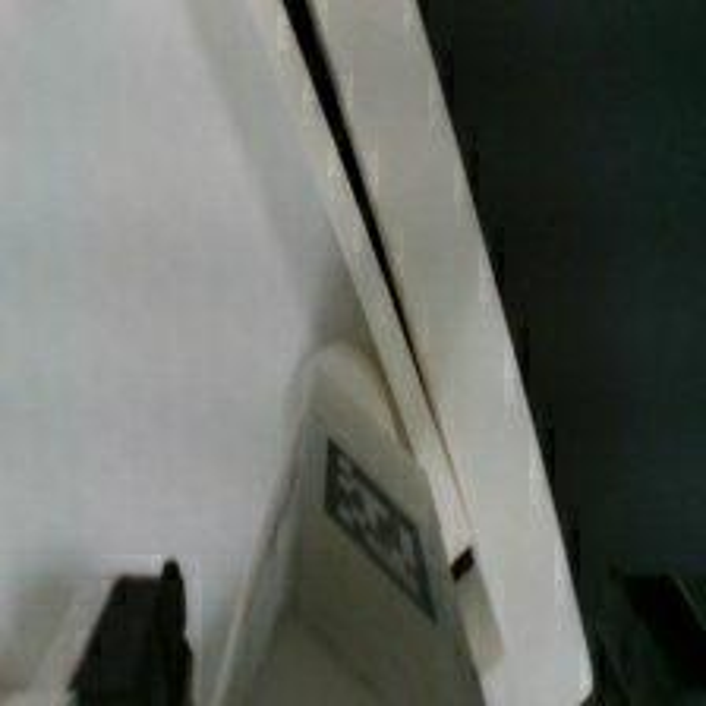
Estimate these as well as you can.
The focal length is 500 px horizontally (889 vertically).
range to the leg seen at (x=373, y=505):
0.088 m
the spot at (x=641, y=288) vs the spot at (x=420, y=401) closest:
the spot at (x=420, y=401)
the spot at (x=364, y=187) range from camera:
0.119 m
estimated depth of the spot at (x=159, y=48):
0.136 m
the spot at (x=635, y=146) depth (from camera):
0.148 m
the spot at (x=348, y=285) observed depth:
0.145 m
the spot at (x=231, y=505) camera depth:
0.150 m
